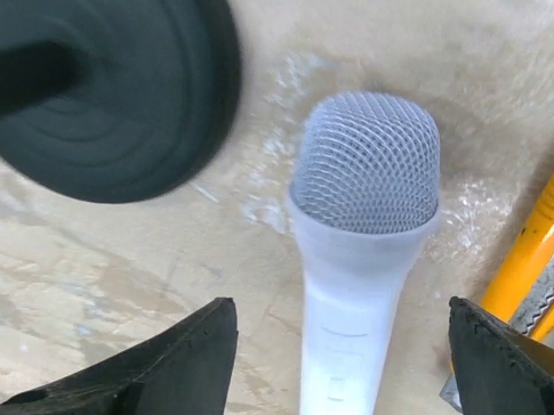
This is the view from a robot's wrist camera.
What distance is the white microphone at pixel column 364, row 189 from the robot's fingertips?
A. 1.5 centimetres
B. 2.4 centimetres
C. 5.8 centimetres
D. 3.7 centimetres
D. 3.7 centimetres
